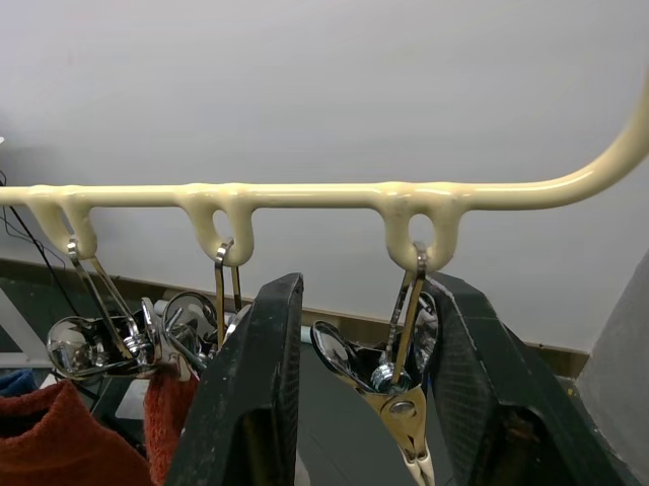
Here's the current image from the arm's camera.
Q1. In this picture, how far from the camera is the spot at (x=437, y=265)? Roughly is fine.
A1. 9 centimeters

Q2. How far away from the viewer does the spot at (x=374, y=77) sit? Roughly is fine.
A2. 73 centimeters

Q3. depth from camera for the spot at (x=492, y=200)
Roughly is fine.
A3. 8 centimeters

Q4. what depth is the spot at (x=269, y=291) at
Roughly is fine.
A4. 9 centimeters

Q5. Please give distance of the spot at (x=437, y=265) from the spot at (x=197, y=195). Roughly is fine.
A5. 6 centimeters

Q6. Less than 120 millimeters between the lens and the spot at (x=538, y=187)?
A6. yes

